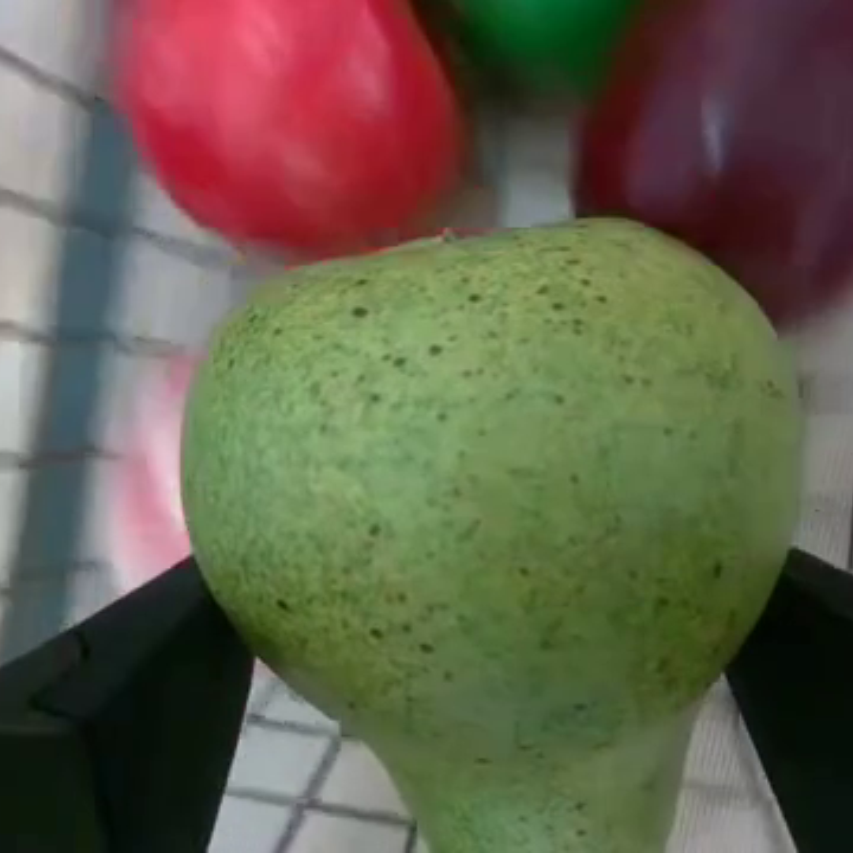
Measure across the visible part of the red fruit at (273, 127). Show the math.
True size ≈ 7.3 cm
Opposite edges: (133, 127), (460, 127)
Size in the image = 460 - 133 = 327 px
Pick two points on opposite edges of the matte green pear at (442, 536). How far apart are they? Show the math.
True size ≈ 6.0 cm
Opposite edges: (190, 536), (790, 536)
Size in the image = 790 - 190 = 600 px
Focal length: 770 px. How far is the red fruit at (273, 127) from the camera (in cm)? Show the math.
Distance from the camera = focal length × true size / size in the image = 770 × 7.3 / 327 = 17.2 cm
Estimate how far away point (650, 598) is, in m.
0.065
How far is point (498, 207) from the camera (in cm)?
21.8
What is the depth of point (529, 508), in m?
0.062
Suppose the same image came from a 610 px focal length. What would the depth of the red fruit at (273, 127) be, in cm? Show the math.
Distance from the camera = focal length × true size / size in the image = 610 × 7.3 / 327 = 13.6 cm
